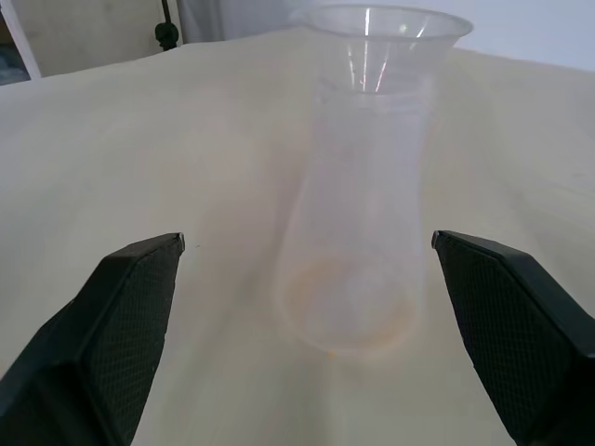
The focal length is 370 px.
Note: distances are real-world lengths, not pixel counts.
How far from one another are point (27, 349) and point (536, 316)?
0.084m

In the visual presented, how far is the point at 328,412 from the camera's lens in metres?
0.160

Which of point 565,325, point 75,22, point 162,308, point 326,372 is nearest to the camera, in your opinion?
point 565,325

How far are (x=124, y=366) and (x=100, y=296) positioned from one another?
0.044ft

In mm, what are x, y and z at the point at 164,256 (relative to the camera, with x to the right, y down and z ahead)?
(-30, 8, 87)

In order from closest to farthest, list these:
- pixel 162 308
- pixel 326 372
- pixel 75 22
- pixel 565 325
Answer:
pixel 565 325 < pixel 162 308 < pixel 326 372 < pixel 75 22

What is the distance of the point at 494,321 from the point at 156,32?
1.013 meters

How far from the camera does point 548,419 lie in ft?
0.199

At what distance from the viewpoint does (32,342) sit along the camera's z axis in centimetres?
5.9

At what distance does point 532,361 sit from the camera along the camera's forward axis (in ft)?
0.207

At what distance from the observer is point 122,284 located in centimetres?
6.6

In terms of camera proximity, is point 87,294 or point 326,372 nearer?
point 87,294

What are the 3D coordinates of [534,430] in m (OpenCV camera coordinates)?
(0.042, 0.036, 0.063)

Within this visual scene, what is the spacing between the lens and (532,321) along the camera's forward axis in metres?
0.063

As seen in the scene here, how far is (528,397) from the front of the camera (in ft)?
0.210

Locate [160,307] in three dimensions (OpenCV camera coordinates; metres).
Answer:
(-0.030, 0.019, 0.083)

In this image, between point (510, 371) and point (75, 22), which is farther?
point (75, 22)

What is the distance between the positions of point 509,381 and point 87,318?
77mm

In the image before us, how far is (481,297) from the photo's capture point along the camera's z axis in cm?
7.8

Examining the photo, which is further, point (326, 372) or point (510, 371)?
point (326, 372)

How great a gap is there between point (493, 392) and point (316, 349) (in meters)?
0.122

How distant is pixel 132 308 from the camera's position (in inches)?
2.68

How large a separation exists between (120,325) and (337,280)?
0.553 feet
